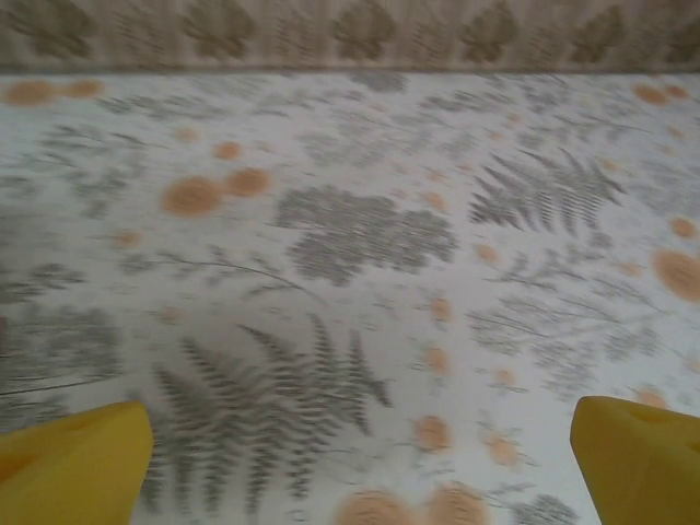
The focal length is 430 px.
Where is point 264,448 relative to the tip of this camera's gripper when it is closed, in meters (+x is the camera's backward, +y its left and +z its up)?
(-0.117, 0.046, -0.058)

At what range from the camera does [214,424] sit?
0.703 feet

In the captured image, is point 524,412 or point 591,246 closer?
point 524,412

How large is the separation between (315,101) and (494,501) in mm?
336

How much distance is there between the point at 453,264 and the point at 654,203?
20.7cm

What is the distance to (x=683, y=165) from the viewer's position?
40.1 centimetres

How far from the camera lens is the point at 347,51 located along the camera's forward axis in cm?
44.3

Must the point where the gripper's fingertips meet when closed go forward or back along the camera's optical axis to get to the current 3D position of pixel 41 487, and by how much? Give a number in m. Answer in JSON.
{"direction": "back", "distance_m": 0.030}

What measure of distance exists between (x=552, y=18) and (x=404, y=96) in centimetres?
20.7

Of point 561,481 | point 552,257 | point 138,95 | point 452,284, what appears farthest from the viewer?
point 138,95

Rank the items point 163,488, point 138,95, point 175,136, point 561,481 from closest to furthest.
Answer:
point 163,488
point 561,481
point 175,136
point 138,95

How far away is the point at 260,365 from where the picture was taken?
0.773 feet

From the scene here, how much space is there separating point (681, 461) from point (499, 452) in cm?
17.6

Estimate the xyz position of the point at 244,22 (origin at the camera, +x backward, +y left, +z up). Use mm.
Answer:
(-400, 104, 228)

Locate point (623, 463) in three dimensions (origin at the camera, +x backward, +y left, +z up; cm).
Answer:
(-7.8, -5.0, -3.7)

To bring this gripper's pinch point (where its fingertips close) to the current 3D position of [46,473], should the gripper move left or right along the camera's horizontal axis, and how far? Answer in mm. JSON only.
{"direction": "left", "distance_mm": 49}

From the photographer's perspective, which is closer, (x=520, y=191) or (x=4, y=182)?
(x=4, y=182)

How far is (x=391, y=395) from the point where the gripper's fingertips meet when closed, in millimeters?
148

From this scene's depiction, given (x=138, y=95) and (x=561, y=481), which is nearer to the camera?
(x=561, y=481)

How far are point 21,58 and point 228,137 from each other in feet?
0.719

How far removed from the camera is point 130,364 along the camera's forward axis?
0.226 m

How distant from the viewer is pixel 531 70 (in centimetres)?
49.5

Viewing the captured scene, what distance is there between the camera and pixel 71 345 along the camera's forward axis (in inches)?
9.01

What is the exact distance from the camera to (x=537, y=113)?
422 mm

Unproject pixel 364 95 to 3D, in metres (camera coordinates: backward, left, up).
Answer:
(-0.401, -0.010, 0.158)

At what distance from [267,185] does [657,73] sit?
1.642 feet

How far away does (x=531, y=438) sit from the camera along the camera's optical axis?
230 mm
